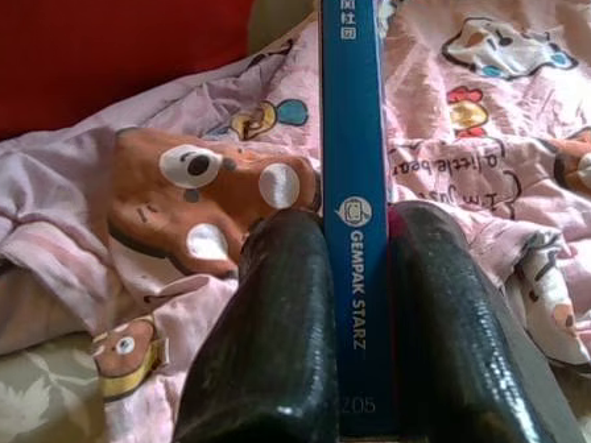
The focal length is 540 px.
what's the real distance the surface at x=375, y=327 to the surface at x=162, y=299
40.4 centimetres.

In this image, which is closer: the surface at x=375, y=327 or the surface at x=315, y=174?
The surface at x=375, y=327.

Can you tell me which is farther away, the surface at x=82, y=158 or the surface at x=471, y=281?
The surface at x=82, y=158.

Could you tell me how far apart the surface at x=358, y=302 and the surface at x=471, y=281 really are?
1.9 centimetres.

